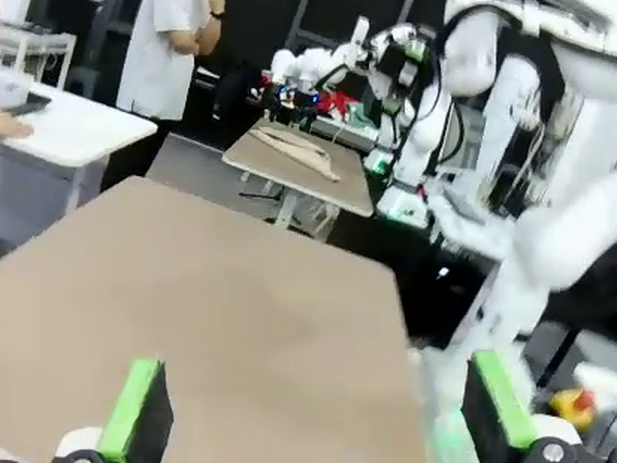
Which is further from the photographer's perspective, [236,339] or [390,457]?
[236,339]

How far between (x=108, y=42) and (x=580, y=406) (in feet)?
17.498

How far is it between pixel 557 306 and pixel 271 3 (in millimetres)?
3839

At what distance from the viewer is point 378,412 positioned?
654 millimetres

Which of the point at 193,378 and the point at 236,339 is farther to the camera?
the point at 236,339

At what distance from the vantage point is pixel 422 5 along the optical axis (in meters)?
4.673

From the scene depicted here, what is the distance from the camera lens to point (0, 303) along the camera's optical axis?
55.8cm

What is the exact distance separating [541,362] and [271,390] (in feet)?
9.426

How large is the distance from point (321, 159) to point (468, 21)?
5.505ft

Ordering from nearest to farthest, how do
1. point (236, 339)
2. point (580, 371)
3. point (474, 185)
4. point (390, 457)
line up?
point (390, 457), point (236, 339), point (580, 371), point (474, 185)

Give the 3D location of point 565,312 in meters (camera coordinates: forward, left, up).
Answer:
(2.382, -1.233, -0.398)

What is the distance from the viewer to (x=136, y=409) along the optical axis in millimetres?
117

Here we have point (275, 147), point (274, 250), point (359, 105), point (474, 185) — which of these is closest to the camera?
point (274, 250)

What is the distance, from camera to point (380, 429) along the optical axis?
625mm

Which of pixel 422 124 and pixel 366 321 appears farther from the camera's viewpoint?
pixel 422 124

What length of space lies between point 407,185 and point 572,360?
2102 mm

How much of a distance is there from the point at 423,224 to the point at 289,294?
1.310 m

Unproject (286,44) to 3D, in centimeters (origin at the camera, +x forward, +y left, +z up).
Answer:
(493.8, 21.8, 178.4)

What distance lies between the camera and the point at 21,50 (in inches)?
124.63

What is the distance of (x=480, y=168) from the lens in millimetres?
3076

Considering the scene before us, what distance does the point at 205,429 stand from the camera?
52.0cm

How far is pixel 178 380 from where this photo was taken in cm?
57.5

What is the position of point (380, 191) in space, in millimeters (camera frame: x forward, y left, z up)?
(2439, -326, 180)
